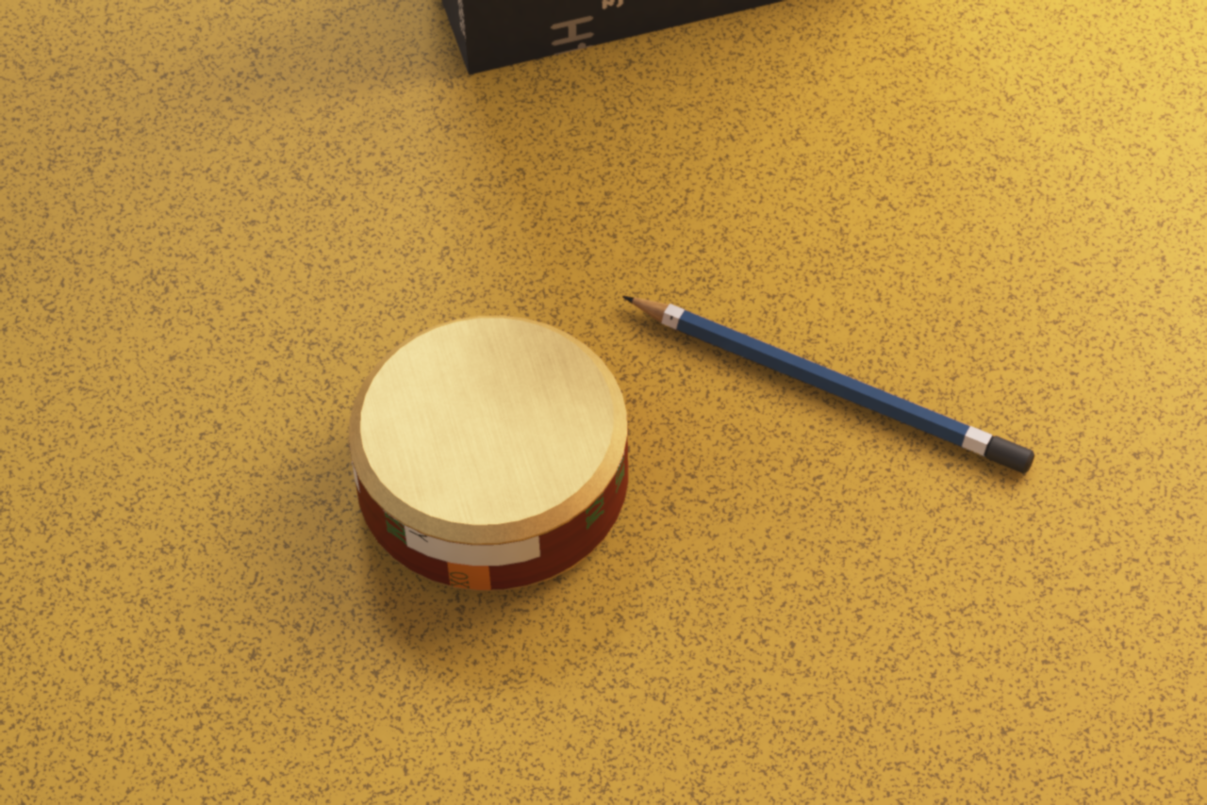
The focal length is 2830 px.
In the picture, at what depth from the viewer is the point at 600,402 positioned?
0.86 metres

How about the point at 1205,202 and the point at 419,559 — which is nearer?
the point at 419,559

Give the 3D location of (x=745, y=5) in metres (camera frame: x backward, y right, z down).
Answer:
(-0.998, 0.050, -0.140)

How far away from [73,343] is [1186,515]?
1.183ft

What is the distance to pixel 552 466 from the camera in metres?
0.85

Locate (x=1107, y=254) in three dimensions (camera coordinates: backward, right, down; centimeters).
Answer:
(-93.4, 16.7, -4.9)

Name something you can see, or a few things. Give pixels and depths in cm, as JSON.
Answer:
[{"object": "pencil", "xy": [840, 385], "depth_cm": 89.6}]

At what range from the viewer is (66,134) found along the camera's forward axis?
3.197 ft

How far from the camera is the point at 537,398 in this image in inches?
33.91

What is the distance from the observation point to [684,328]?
2.996 ft

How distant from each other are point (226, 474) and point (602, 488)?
126 millimetres

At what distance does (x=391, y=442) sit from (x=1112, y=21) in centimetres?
31.7

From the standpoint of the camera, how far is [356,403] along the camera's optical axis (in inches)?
34.05

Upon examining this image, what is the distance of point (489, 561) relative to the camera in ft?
2.77

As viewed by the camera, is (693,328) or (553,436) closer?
(553,436)

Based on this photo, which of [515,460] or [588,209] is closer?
[515,460]

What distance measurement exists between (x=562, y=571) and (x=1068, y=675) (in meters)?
0.15

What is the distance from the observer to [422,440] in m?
0.85
